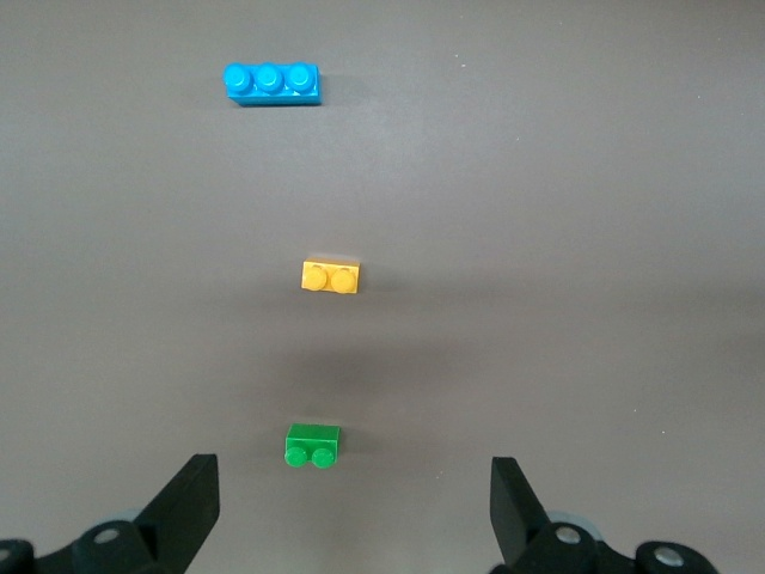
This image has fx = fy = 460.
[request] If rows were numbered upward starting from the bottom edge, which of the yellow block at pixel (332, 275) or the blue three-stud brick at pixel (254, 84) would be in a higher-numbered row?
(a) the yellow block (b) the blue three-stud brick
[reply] b
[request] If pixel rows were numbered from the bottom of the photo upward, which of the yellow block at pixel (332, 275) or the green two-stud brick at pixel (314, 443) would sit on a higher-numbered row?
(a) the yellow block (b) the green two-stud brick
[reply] a
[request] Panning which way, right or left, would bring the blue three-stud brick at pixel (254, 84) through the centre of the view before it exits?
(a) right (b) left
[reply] b
